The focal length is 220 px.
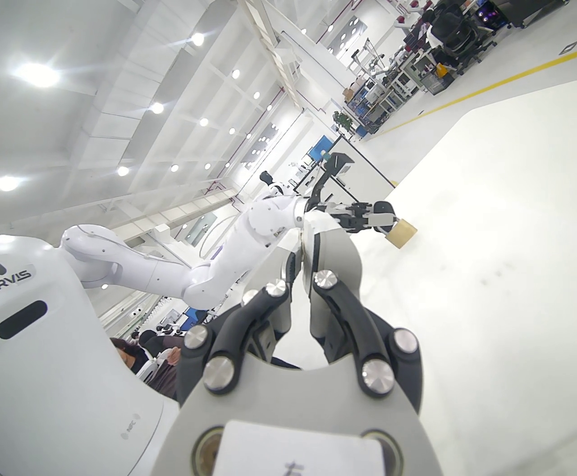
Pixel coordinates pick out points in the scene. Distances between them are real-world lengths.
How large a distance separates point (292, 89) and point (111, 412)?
7.172 m

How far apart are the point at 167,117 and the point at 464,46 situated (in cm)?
540.4

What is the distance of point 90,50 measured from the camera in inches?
86.89

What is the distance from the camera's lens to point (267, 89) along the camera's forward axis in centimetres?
615.5

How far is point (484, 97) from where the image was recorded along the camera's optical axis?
221.4cm

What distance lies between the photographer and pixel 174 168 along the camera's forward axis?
4986 millimetres

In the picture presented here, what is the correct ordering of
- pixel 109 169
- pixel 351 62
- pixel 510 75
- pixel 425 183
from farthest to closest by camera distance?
pixel 351 62
pixel 109 169
pixel 510 75
pixel 425 183

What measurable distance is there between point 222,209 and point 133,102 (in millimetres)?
3513

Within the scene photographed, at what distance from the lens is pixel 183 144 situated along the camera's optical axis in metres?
4.713

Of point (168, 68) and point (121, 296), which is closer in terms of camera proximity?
point (168, 68)

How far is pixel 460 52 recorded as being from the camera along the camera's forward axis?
11.011ft

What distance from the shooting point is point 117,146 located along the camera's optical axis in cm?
341.1

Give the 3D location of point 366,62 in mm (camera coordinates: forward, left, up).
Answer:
(5776, -2110, 4643)

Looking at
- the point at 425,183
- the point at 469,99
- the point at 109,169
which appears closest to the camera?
the point at 425,183

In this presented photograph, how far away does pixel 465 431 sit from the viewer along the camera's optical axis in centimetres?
15.7

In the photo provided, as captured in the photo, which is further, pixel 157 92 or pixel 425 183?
pixel 157 92

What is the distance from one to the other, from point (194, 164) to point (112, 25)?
3452 mm

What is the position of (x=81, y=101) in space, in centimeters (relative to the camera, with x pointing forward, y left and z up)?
(253.5, 277.1, 167.0)

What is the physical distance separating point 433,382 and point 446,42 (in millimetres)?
5210

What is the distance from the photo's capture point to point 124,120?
320.4 cm

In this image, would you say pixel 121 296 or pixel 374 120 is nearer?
pixel 121 296

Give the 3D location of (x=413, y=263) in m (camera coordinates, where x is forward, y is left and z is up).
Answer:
(0.358, -0.208, -0.059)

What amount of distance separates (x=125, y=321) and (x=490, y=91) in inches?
283.36
